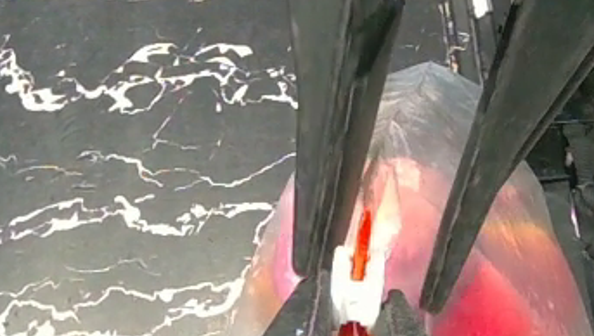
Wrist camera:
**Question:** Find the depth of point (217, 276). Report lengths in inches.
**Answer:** 16.7 in.

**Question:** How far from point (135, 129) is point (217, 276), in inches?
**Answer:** 4.5 in.

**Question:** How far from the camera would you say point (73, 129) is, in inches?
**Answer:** 18.9 in.

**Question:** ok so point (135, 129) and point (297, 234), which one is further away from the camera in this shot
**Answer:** Point (135, 129).

